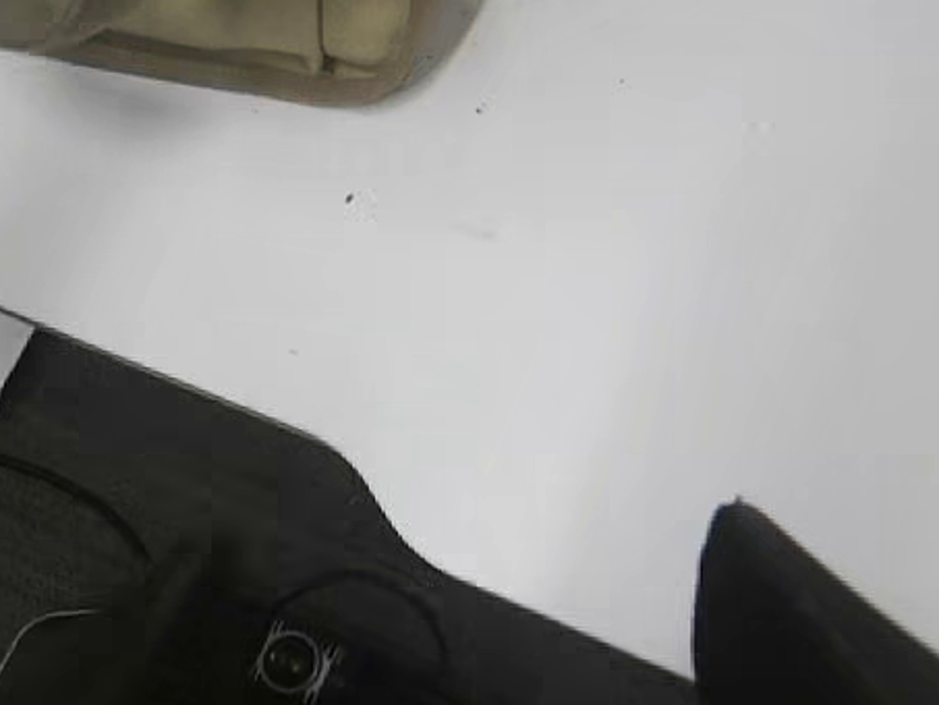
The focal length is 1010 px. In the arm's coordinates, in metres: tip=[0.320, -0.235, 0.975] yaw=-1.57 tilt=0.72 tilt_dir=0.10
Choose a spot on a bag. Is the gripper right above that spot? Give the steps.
Bag: pixel (295, 11)
Where the gripper would land: (518, 650)
Error right in the picture ≈ -0.069 m
Error up in the picture ≈ 0.210 m
Picture right, in the arm's axes = (cos(yaw), sin(yaw)) = (cos(-1.57), sin(-1.57)) = (0.001, -1.000)
Picture up, in the arm's axes = (-sin(yaw), cos(yaw)) = (1.000, 0.001)
Move = error right * picture right + error up * picture up = -0.069 * (0.001, -1.000) + 0.210 * (1.000, 0.001) = (0.210, 0.069) m
Goal = tip + move = (0.320, -0.235) + (0.210, 0.069) = (0.530, -0.166) m
Length of the move = sqrt(0.210^2 + 0.069^2) = 0.221 m
Lined up (within 0.02 m)? 0.221 >= 0.02, so no
